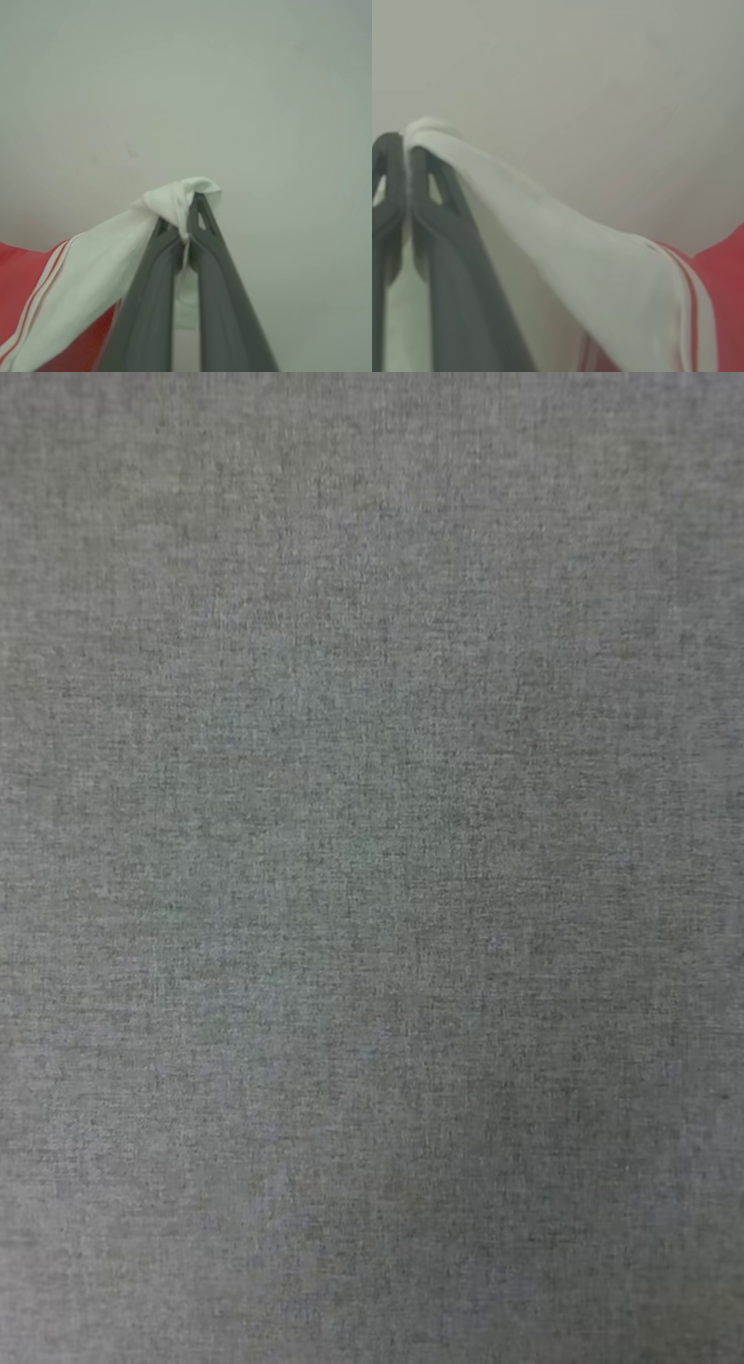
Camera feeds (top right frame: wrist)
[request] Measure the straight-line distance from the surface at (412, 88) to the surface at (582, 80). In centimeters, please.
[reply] 12.3 centimeters
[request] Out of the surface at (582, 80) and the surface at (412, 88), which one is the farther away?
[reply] the surface at (582, 80)
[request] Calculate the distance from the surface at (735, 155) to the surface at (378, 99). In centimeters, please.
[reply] 28.6 centimeters
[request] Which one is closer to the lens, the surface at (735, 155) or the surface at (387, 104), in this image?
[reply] the surface at (387, 104)
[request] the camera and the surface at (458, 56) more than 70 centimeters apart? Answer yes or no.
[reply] no
